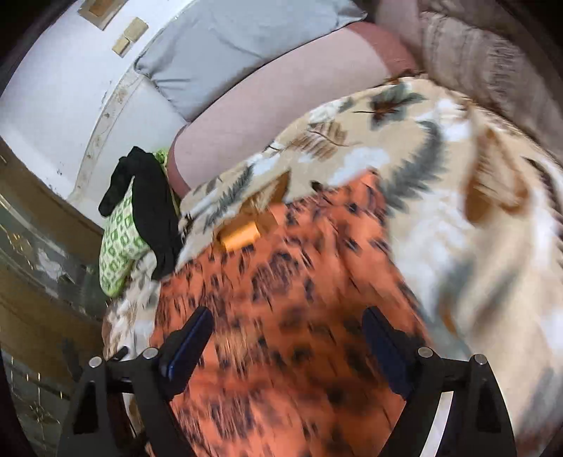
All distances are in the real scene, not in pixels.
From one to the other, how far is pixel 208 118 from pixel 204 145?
0.088 metres

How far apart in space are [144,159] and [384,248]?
774 mm

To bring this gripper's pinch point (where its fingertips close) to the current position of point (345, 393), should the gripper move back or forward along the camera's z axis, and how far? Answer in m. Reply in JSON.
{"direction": "forward", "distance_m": 0.021}

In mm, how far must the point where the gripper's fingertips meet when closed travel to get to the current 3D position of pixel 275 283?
139

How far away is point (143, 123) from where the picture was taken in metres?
0.655

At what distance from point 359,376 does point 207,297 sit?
0.857 feet

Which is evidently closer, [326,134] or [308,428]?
[308,428]

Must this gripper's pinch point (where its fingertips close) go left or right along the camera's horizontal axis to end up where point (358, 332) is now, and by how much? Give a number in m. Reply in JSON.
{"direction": "right", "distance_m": 0.065}

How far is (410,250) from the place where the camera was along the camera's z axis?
0.205 metres

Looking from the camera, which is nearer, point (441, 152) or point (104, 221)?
point (441, 152)

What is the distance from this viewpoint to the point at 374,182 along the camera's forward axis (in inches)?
9.62

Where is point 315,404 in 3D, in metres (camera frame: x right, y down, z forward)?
(0.028, 0.143, 0.156)

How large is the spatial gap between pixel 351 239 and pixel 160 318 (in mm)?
397

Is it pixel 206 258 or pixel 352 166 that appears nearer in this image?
pixel 352 166

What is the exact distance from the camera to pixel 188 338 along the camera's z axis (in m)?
0.083

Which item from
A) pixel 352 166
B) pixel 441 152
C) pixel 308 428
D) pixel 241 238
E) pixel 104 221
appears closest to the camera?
pixel 308 428

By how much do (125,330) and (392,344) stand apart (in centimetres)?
78.9

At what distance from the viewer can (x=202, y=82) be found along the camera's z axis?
18.60 inches

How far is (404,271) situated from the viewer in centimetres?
19.9

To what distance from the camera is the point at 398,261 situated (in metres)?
0.209

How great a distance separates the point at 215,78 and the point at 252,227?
19.40 inches

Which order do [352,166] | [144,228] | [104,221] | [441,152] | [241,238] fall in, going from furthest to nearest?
[104,221] → [144,228] → [241,238] → [352,166] → [441,152]

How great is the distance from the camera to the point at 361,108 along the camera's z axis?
370mm

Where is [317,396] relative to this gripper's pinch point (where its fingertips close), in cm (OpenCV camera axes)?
(2.8, 10.0, 3.2)

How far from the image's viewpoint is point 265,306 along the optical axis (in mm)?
255

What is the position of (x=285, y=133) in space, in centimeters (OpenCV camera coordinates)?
(0.2, -26.6, 45.8)

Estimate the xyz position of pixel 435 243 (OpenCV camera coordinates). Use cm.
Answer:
(15.8, -0.4, 18.7)
